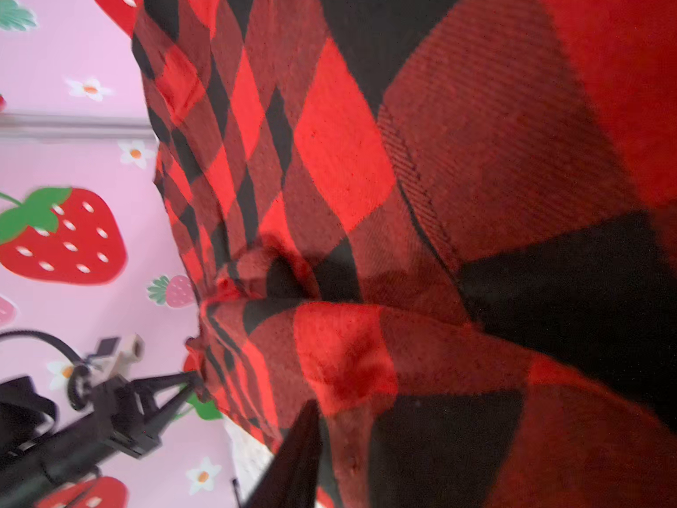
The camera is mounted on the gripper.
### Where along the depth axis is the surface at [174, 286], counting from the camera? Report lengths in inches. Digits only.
26.3

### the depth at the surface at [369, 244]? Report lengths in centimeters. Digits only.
9.9

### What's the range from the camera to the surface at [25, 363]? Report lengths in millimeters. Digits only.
554

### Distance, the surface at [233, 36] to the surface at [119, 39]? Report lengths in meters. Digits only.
0.434

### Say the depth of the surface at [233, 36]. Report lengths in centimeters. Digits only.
16.0

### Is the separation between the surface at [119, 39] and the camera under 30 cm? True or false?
False.

